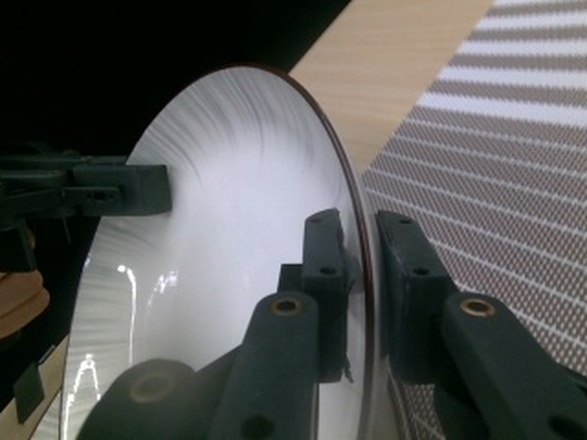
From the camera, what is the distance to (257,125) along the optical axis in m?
0.155

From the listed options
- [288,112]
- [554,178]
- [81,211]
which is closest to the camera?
[288,112]

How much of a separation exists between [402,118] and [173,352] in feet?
0.589

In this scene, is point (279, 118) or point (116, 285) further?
point (116, 285)

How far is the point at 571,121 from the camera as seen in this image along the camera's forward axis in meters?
0.168

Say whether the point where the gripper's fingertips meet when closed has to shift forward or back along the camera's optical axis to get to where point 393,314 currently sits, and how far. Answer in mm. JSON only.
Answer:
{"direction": "back", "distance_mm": 32}

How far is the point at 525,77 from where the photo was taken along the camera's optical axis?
0.646ft

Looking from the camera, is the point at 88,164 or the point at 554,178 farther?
the point at 88,164

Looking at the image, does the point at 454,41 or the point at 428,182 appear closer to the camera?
the point at 428,182

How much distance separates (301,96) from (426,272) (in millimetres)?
70

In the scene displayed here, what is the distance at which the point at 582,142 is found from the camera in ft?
0.524

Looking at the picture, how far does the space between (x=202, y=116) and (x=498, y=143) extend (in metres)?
0.137

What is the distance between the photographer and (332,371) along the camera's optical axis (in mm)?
77

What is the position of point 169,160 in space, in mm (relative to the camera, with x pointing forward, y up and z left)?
(190, 28, 57)

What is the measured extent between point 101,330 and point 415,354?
171mm

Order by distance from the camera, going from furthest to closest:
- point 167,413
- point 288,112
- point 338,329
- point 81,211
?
point 81,211 > point 288,112 > point 338,329 > point 167,413

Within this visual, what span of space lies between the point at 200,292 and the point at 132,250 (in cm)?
4.4

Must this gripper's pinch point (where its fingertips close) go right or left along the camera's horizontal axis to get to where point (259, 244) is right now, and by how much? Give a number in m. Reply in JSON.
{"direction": "left", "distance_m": 0.031}

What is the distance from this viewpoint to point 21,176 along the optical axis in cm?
18.1

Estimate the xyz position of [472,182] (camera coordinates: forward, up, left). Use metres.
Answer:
(0.180, 0.018, -0.083)

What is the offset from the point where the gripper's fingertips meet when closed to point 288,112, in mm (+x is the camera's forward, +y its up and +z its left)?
(23, 42, 18)

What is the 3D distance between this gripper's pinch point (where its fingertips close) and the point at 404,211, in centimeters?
9.1

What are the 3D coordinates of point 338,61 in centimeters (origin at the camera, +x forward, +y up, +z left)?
(32.0, 12.9, -3.7)

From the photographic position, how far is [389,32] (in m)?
0.301

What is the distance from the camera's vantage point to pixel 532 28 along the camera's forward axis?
215 millimetres

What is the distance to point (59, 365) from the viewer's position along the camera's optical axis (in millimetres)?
290

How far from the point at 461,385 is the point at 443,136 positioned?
0.169 metres
